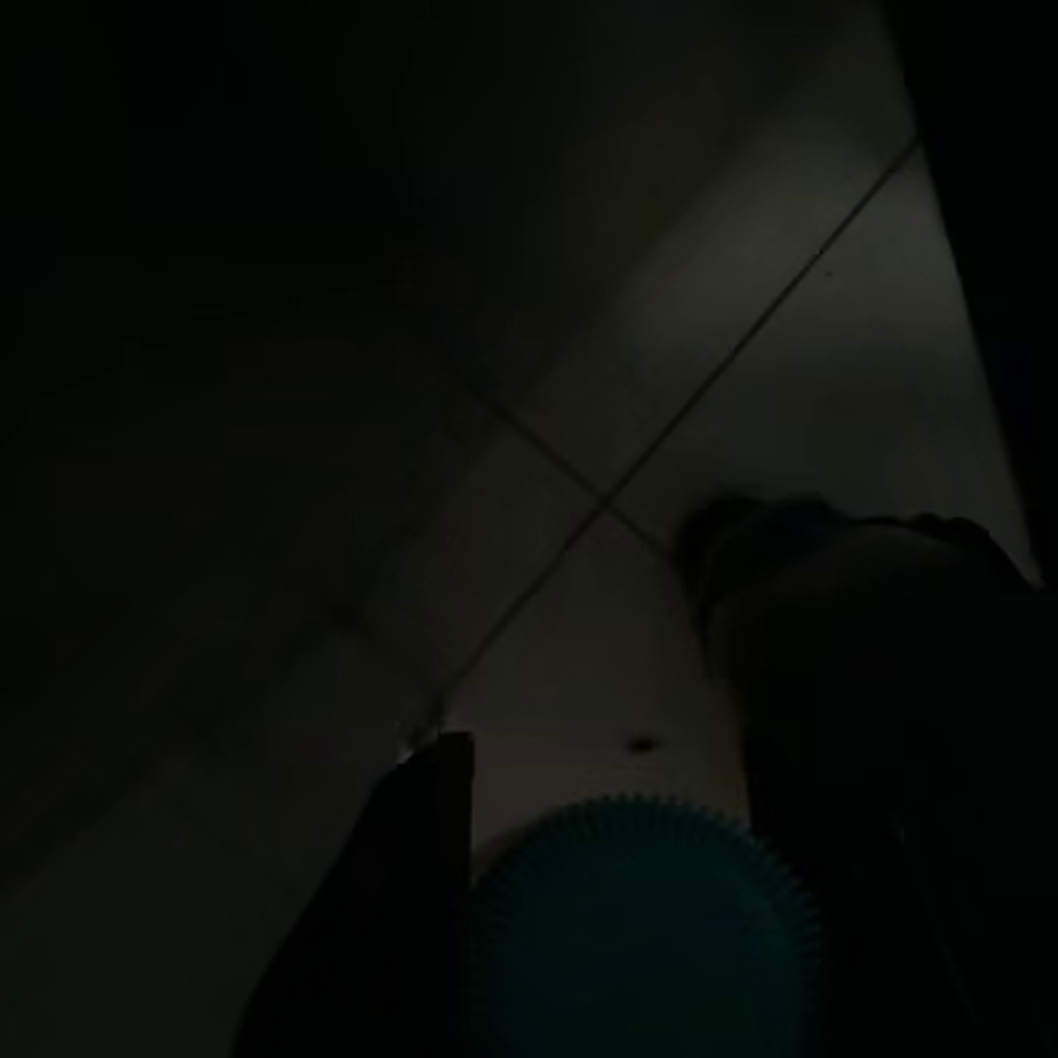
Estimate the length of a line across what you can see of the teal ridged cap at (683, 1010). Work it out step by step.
Actual span ~ 2.6 cm
Edge pixels: (462, 1001), (817, 1016)
Span in pixels = sqrt((817 - 462)**2 + (1016 - 1001)**2) = 355 px
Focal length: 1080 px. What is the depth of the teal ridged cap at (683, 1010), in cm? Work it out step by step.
Distance = focal length * actual span / span in pixels = 1080 * 2.6 / 355 = 7.9 cm
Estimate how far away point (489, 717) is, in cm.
64.8
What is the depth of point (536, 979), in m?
0.08
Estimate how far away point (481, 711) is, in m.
0.65
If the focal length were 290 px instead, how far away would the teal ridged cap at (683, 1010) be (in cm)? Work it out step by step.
Distance = focal length * actual span / span in pixels = 290 * 2.6 / 355 = 2.1 cm
